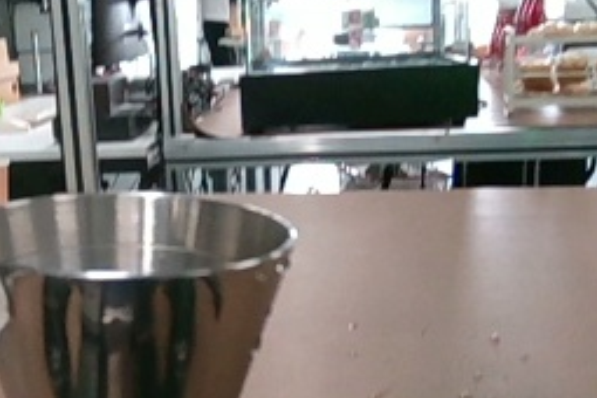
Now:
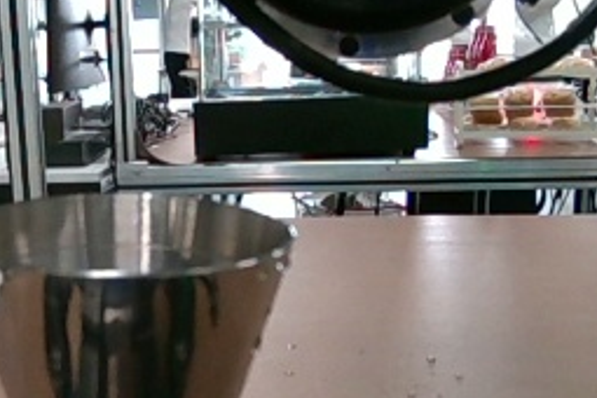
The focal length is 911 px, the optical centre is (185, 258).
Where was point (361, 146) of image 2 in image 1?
[409, 116]
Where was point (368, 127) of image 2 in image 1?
[416, 97]
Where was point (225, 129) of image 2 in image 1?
[271, 102]
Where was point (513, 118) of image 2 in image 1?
[565, 85]
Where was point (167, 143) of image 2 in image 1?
[212, 116]
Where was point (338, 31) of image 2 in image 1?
moved
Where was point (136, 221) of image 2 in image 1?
moved
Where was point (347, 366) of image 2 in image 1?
[410, 346]
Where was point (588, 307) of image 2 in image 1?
out of view
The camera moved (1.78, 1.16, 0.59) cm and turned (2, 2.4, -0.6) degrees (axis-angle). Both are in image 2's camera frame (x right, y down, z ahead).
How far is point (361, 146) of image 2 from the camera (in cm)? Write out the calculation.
Match in image 1: (409, 116)
Lens distortion: small
Without the rotation = (409, 116) rotated by (-2, -2.4, 0.6) degrees = (369, 152)
Disparity in x = 369 - 361 = 8 px, too small to triangulate
Estimated depth ≈ 186.4 cm
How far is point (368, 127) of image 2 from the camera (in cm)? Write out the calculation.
Match in image 1: (416, 97)
Lens distortion: small
Without the rotation = (416, 97) rotated by (-2, -2.4, 0.6) degrees = (376, 133)
Disparity in x = 376 - 368 = 8 px, too small to triangulate
Estimated depth ≈ 185.6 cm
